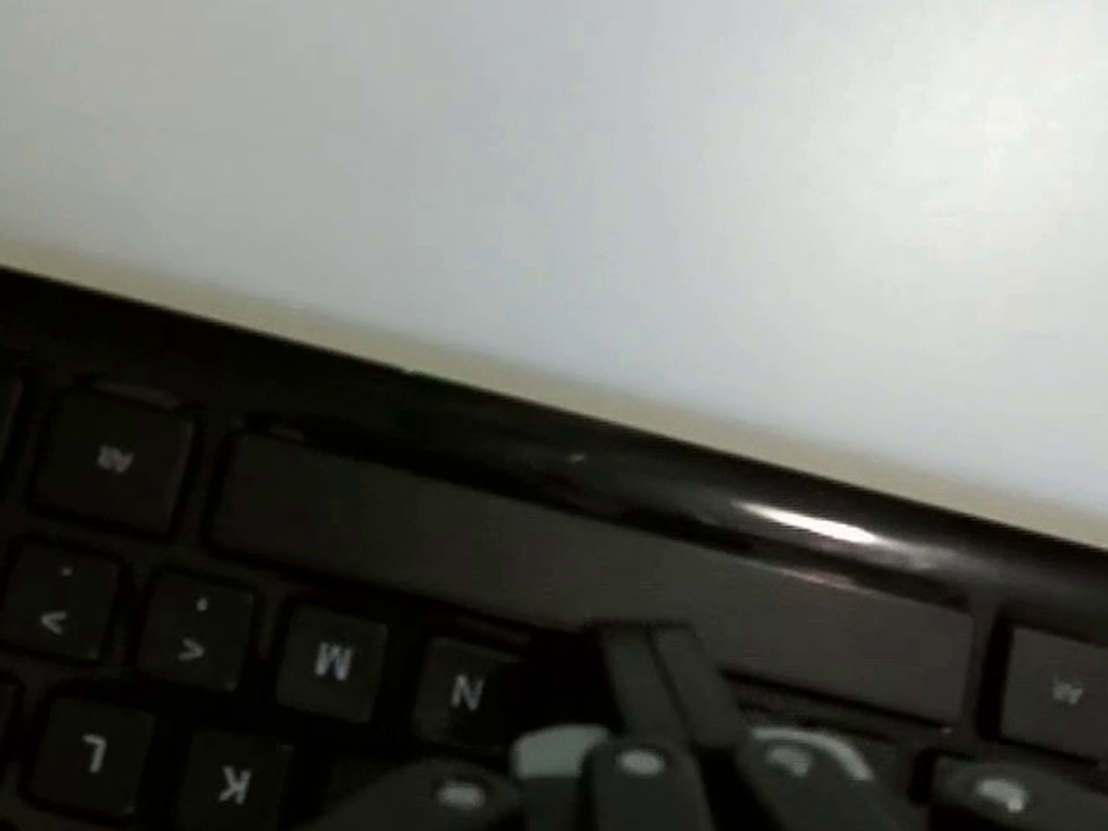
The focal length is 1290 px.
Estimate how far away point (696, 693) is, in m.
0.146
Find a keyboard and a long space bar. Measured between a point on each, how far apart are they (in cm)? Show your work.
Keyboard: at (97, 602), depth ≈ 17.1 cm
Long space bar: at (390, 523), depth ≈ 17.8 cm
Offset in the image plane ≈ 4.0 cm
Depth offset = 17.8 − 17.1 = 0.7 cm
Distance = √(offset in the image plane² + depth offset²) = √(4.0² + 0.7²) = 4.1 cm
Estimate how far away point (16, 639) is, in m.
0.169
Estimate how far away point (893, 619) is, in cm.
18.6
